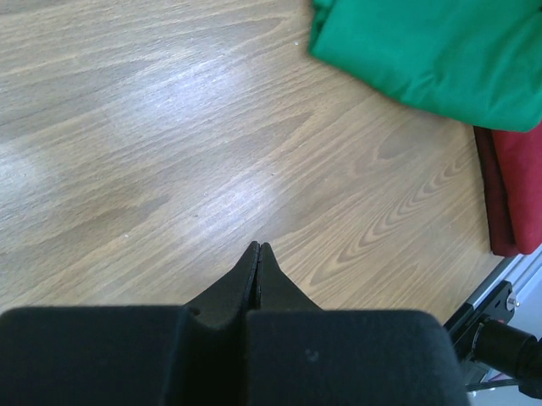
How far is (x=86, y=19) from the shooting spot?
0.600 feet

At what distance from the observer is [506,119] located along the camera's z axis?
11.81 inches

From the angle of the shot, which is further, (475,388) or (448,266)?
(475,388)

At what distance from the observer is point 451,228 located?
407 millimetres

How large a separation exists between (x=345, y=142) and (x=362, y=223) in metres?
0.081

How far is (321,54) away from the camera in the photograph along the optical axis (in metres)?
0.260

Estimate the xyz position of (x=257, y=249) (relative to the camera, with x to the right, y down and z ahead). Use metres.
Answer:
(-0.006, 0.017, 0.136)

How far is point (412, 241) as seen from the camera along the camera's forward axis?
14.46 inches

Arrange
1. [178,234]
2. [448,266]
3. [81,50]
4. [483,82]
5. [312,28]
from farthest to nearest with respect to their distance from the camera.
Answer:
[448,266] > [483,82] > [312,28] > [178,234] > [81,50]

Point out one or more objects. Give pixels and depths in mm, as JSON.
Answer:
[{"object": "green shirt", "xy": [423, 50], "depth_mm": 280}]

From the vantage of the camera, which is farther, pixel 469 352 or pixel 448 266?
pixel 469 352

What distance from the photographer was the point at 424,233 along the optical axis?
0.378 metres

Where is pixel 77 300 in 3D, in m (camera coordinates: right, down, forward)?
(-0.119, 0.057, 0.200)

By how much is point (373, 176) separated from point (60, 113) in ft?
0.839

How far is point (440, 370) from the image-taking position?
0.030 meters

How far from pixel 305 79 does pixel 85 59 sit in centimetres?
15.4

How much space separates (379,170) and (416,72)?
9.2 cm

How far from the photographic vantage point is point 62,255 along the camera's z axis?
0.631 feet
